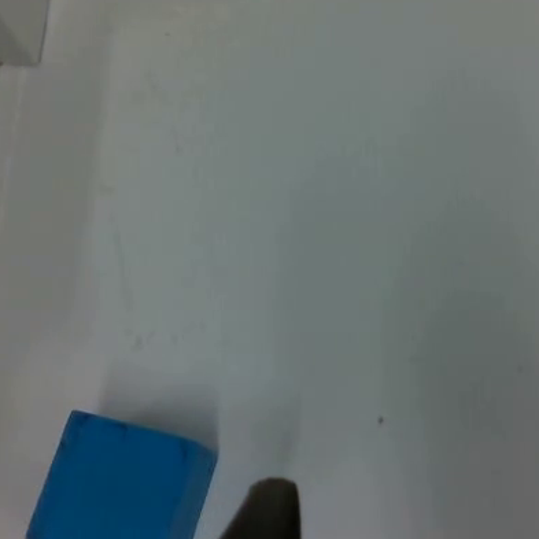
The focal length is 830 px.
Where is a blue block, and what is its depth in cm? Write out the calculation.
Location: (122, 497)
Opposite edges: (48, 473), (198, 517)
Span in pixels = sqrt((198 - 48)**2 + (517 - 473)**2) = 156 px
Actual span ~ 6.0 cm
Depth = focal length * actual span / span in pixels = 830 * 6.0 / 156 = 31.9 cm
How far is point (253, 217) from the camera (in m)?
0.380
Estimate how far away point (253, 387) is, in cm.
35.6
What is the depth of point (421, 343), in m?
0.357
